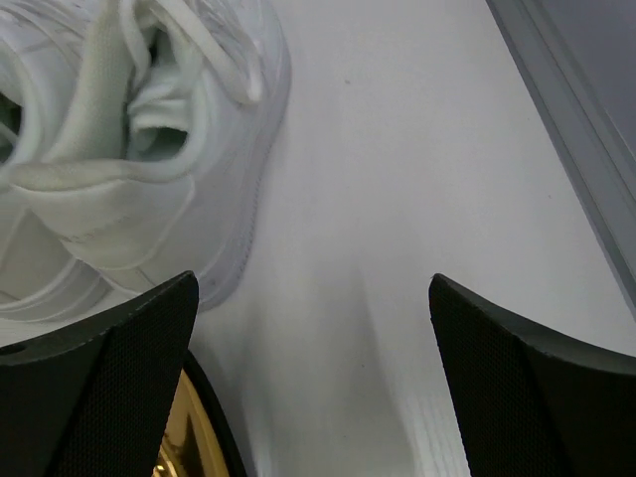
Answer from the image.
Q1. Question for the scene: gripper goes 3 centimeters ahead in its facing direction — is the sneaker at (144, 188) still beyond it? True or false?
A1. False

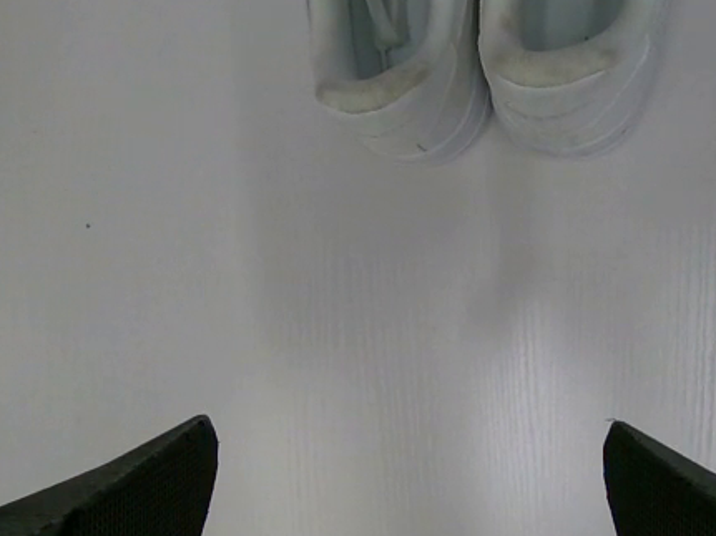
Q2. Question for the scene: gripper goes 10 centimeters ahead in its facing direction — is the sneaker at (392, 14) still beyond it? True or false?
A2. True

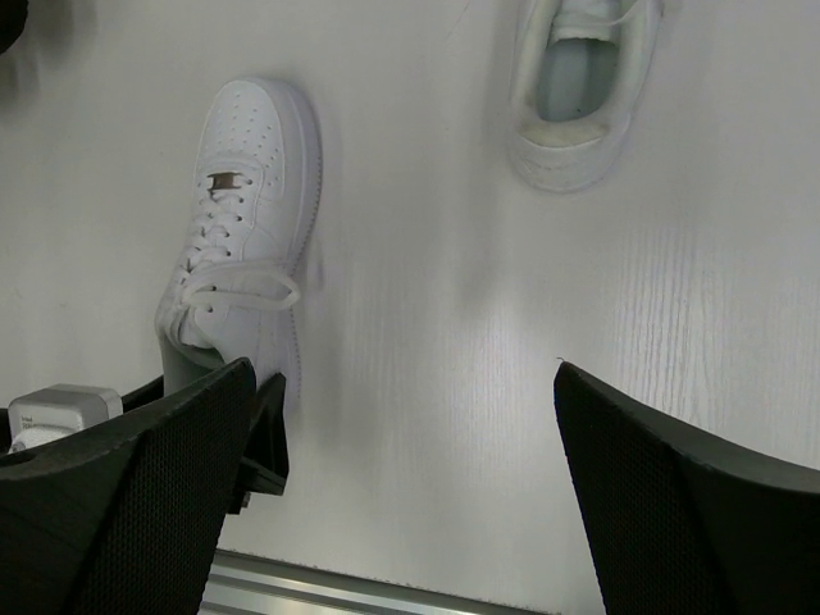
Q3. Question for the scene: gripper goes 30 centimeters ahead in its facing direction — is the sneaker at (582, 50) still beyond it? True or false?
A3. False

